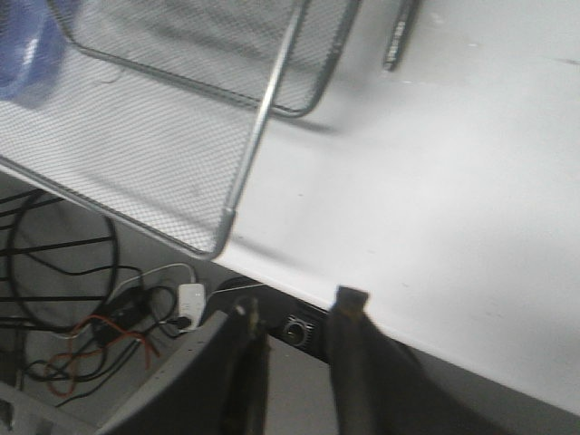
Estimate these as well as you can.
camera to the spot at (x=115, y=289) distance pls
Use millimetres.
about 1418 millimetres
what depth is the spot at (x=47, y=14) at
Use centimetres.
about 41 centimetres
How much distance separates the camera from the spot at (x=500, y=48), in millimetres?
about 291 millimetres
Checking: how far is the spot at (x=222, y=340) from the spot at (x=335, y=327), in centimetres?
about 4 centimetres
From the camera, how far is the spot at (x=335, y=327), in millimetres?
about 118 millimetres
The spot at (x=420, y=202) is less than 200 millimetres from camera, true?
nope
